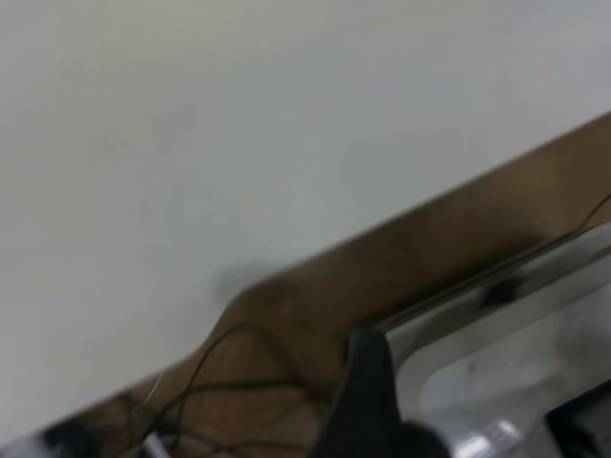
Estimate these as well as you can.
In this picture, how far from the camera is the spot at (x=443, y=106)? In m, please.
0.403
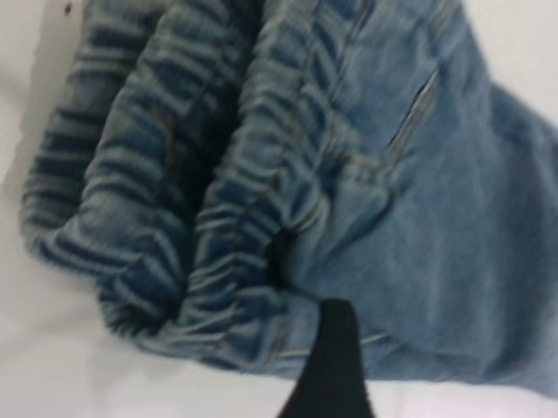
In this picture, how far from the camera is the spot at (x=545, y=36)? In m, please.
0.294
